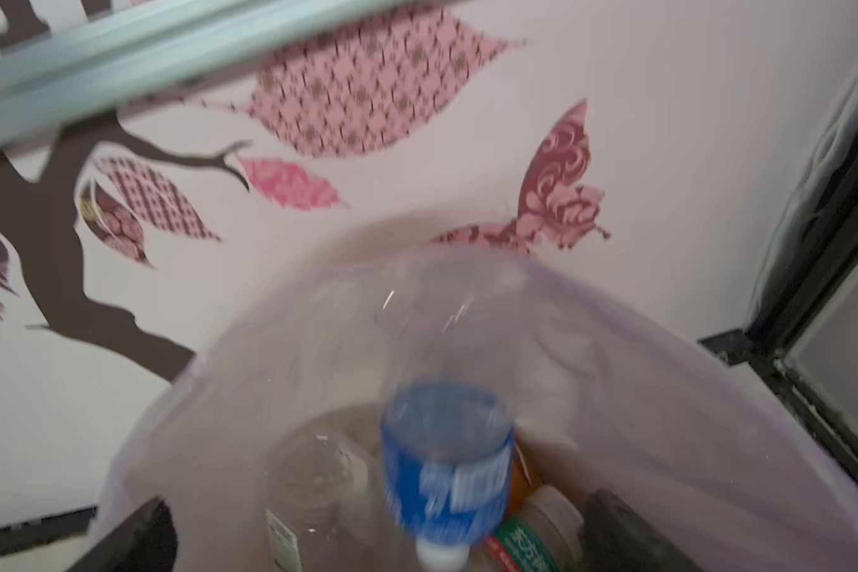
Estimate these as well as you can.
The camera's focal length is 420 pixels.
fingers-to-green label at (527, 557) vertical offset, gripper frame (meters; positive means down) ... 0.166
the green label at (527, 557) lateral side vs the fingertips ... right
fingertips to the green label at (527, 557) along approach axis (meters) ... 0.096
